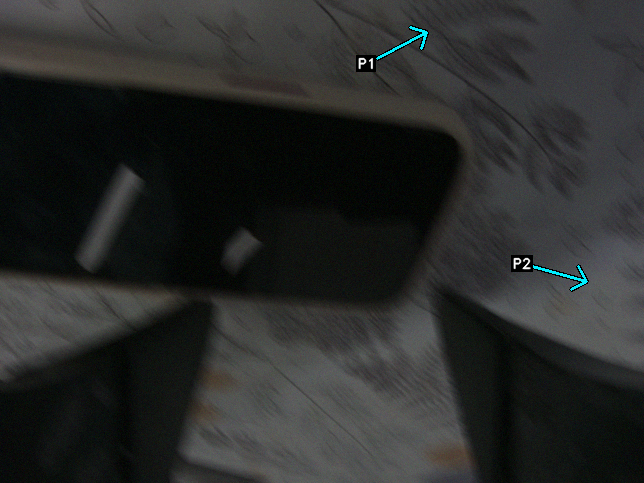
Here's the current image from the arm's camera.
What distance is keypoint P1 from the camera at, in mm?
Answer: 89 mm
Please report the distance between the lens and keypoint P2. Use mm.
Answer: 146 mm
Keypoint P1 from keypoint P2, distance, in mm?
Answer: 113 mm
